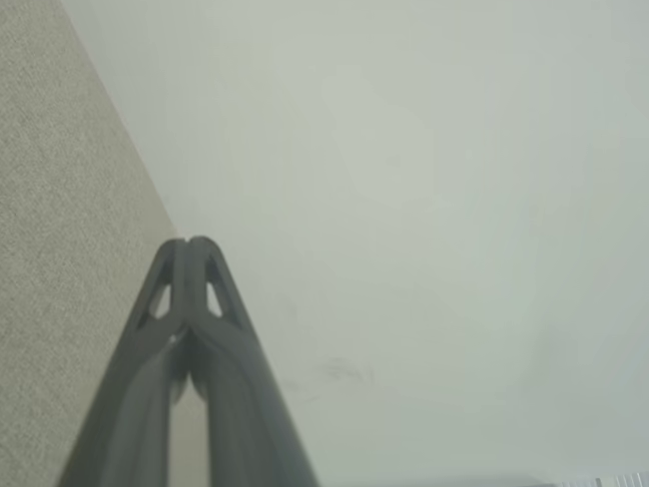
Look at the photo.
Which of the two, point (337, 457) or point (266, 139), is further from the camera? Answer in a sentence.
Comparing point (266, 139) and point (337, 457), the more distant object is point (337, 457).
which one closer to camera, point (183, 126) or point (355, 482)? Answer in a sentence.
When point (183, 126) and point (355, 482) are compared by distance to the camera, the closer is point (183, 126).
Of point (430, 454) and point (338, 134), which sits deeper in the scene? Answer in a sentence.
From the camera's viewpoint, the farther of point (430, 454) and point (338, 134) is point (430, 454).
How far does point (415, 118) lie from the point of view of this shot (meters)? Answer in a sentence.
Point (415, 118) has a depth from the camera of 0.661 meters.
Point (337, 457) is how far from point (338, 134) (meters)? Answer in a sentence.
Going straight from point (338, 134) to point (337, 457) covers 0.772 meters.
